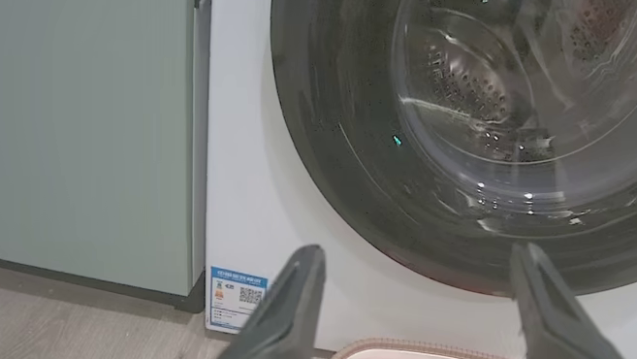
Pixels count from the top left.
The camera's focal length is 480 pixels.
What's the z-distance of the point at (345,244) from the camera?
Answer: 56.5 cm.
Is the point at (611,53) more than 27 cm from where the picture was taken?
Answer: Yep.
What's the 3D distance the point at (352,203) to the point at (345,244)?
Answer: 9.3 cm.
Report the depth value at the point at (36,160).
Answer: 57.8 cm.
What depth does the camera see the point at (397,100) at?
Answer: 46.3 cm.
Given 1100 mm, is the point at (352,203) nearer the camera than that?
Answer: Yep.
